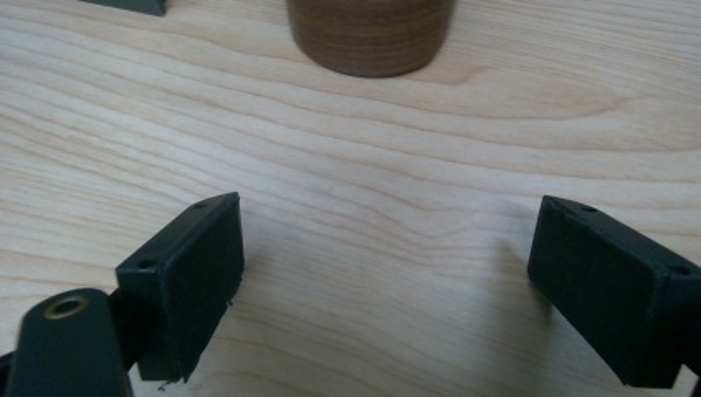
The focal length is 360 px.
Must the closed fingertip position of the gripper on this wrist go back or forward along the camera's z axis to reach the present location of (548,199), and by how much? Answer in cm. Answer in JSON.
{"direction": "back", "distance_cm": 2.8}

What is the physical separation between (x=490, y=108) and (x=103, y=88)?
14.4cm

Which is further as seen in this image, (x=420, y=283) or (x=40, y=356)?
(x=420, y=283)

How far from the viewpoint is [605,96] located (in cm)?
13.2

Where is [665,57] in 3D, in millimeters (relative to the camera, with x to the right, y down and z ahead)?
(124, -56, 141)

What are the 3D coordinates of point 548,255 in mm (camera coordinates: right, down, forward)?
(46, 13, 83)

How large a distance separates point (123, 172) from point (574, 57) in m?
0.172

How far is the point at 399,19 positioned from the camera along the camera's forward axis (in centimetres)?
11.6

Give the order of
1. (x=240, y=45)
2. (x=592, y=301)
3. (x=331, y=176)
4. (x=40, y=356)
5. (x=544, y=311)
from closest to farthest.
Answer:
(x=40, y=356), (x=592, y=301), (x=544, y=311), (x=331, y=176), (x=240, y=45)

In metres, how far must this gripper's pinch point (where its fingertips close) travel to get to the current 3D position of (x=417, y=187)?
0.016

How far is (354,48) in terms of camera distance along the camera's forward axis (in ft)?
0.412

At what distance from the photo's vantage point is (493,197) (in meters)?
0.112

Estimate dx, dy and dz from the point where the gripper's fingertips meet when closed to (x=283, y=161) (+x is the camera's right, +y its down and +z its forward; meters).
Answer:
(-0.031, -0.019, 0.007)

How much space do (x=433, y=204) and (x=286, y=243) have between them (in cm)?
4.6

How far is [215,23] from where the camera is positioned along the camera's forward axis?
15.2 centimetres

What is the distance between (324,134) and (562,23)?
11.4cm

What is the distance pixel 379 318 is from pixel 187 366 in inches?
1.92

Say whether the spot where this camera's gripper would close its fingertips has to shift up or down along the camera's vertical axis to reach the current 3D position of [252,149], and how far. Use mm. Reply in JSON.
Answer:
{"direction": "up", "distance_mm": 23}

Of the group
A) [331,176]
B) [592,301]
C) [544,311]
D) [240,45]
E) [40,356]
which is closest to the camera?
[40,356]

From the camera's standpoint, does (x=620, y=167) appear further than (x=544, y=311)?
Yes

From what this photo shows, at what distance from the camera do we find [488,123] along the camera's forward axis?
126mm

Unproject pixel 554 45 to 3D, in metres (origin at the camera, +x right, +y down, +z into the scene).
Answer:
(0.083, -0.062, 0.144)

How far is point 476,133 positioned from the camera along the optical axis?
12.4 cm

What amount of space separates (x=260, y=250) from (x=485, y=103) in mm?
94

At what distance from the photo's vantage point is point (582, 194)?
0.113 metres

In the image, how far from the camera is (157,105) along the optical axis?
0.430 feet

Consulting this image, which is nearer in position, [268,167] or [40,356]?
[40,356]
